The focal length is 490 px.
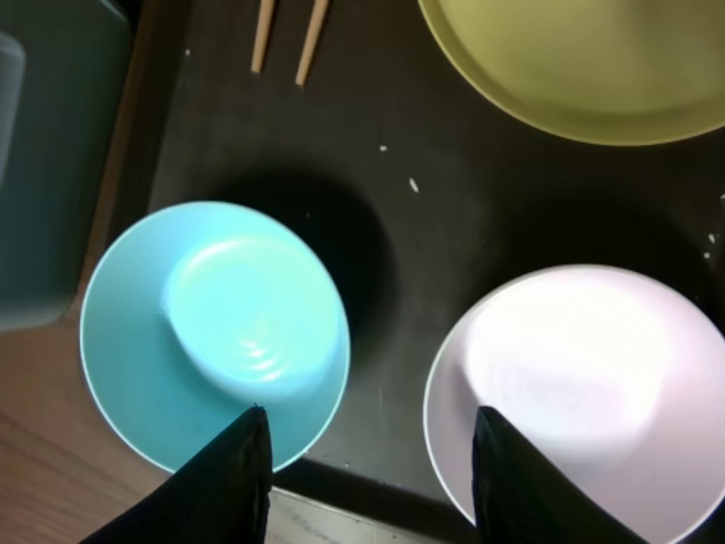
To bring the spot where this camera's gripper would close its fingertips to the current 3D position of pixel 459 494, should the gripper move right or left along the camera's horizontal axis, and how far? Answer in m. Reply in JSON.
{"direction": "right", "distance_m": 0.039}

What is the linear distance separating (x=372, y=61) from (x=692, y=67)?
14.1 centimetres

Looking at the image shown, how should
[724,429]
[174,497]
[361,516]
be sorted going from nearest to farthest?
[174,497]
[724,429]
[361,516]

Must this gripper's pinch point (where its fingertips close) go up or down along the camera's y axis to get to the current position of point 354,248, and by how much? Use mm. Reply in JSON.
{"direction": "up", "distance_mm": 46}

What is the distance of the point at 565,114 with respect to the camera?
0.217 metres

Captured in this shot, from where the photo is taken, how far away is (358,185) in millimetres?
237

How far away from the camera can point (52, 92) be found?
0.699ft

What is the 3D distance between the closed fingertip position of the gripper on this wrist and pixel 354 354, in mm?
150

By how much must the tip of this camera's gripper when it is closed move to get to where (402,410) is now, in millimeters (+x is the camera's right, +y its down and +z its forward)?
(19, 34, 148)

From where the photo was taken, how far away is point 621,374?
22.6cm

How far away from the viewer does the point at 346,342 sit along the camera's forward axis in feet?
0.639

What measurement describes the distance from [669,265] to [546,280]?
76 mm

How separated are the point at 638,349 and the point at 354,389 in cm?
13.4

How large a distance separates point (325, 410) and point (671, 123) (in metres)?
0.190

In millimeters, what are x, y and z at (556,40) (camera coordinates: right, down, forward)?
(87, -104, 217)

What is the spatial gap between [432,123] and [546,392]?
138 millimetres

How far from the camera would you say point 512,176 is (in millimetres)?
227

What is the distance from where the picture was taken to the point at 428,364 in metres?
0.240

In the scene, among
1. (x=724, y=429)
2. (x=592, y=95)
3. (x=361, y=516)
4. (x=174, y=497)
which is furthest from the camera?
(x=361, y=516)

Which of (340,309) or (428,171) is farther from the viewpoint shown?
(428,171)

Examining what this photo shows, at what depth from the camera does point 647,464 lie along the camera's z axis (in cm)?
21.3

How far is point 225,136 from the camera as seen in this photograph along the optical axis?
0.802ft

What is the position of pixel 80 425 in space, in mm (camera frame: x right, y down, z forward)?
(-157, 86, 273)

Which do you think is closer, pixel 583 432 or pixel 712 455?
pixel 712 455

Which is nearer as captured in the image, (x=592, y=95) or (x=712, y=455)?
(x=712, y=455)

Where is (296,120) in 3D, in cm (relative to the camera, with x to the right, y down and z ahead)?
(-3.2, -7.4, 23.9)

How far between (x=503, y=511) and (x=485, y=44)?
205 mm
